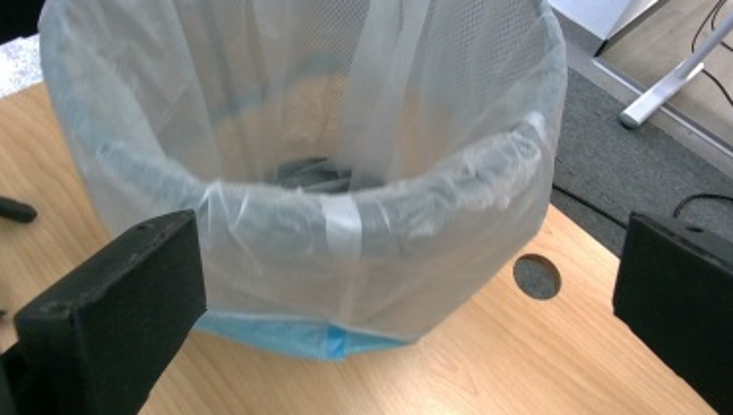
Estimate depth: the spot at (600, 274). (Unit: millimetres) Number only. 435
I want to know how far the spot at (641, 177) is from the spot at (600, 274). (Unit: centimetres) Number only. 101.4
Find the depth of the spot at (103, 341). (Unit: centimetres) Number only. 6.1
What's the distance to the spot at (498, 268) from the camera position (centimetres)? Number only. 19.8
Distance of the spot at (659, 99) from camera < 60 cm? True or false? False
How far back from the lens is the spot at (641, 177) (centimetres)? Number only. 125.4
